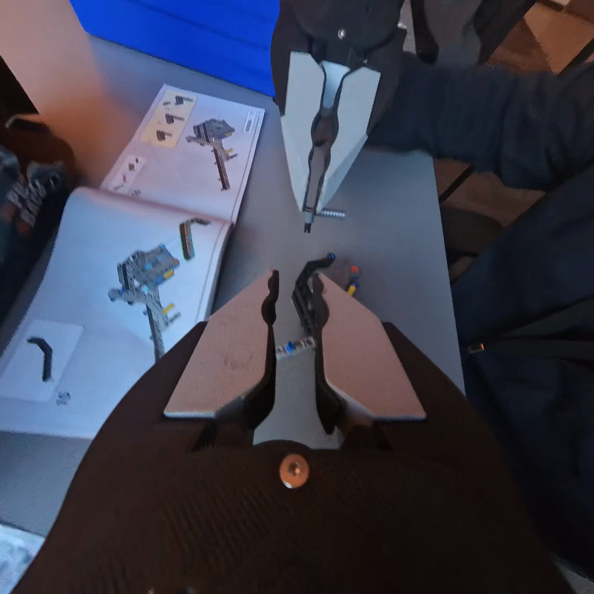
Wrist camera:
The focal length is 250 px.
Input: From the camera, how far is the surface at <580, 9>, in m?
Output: 3.383 m
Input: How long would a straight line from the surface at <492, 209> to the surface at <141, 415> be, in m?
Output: 2.050 m
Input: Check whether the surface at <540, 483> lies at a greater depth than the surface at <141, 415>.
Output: yes
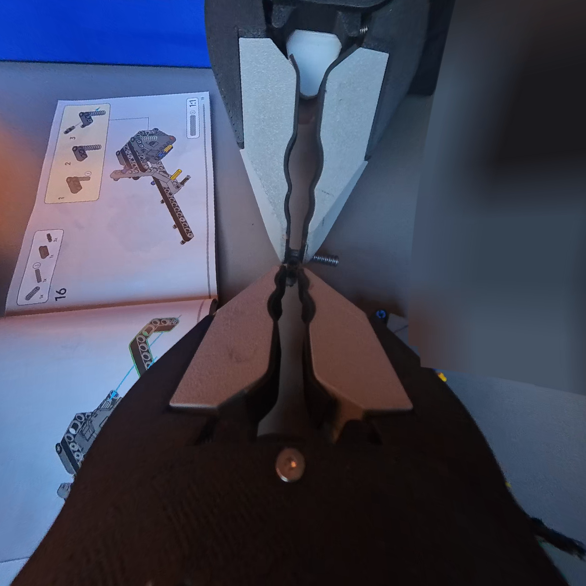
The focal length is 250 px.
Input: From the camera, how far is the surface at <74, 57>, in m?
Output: 0.221 m
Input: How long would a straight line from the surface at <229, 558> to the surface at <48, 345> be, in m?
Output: 0.144 m
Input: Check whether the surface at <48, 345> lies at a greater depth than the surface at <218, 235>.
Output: no
